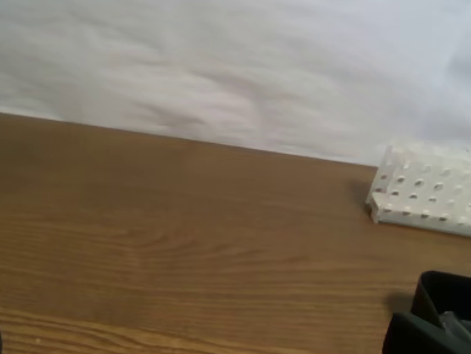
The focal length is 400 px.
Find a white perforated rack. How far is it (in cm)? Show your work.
Pixel: (448, 189)
Edges: (454, 232), (469, 152)
Apparent size = √((469 - 454)² + (232 - 152)²) = 81 px
Real size ≈ 9.5 cm
Depth = focal length · real size / apparent size = 400 · 9.5 / 81 = 46.9 cm
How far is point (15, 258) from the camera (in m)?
0.36
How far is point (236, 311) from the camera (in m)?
0.34
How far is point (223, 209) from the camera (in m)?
0.47
